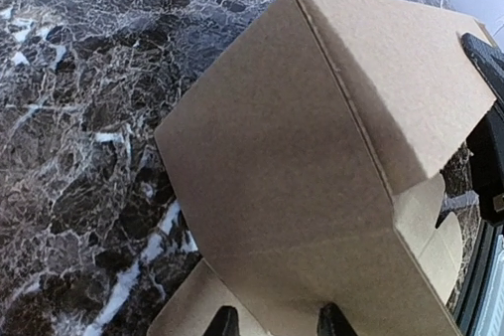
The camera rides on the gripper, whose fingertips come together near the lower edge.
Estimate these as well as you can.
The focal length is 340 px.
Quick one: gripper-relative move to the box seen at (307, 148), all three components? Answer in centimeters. 0.5 cm right, then 5.4 cm up, then 0.6 cm forward
